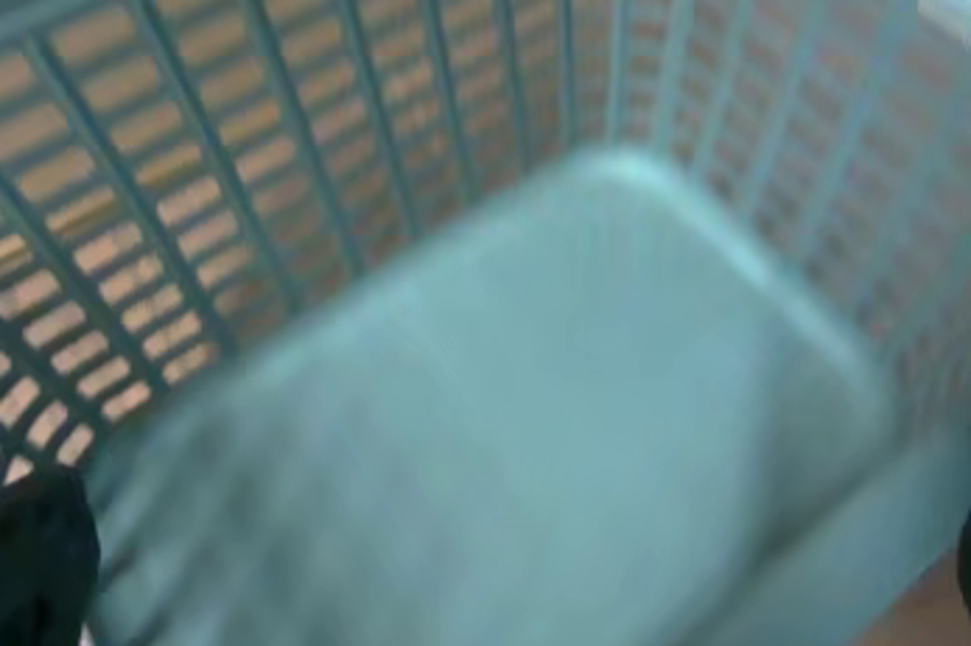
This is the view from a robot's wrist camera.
The sideways correction needed to align the end effector with the basket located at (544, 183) is 11 millimetres right.
The forward offset of the basket from the gripper's fingertips along the gripper's axis is 398 millimetres.
